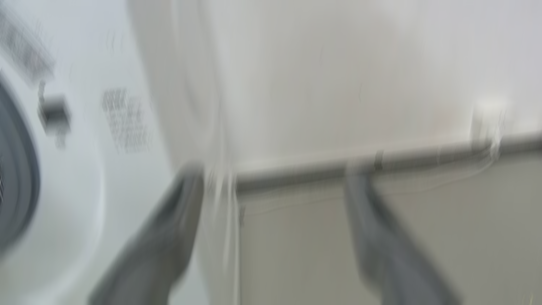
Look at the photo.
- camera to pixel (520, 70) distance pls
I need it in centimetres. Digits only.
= 92.4
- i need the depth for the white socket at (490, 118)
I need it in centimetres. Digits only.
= 95.8
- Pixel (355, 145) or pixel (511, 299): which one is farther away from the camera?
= pixel (355, 145)
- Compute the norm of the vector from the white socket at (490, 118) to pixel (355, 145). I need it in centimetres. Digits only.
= 36.4
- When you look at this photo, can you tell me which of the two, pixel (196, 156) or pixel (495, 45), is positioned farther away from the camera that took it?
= pixel (495, 45)
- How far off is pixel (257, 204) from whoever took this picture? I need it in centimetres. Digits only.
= 97.2
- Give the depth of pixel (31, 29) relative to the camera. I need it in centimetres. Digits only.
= 29.8
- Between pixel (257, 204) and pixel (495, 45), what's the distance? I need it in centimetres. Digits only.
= 71.9
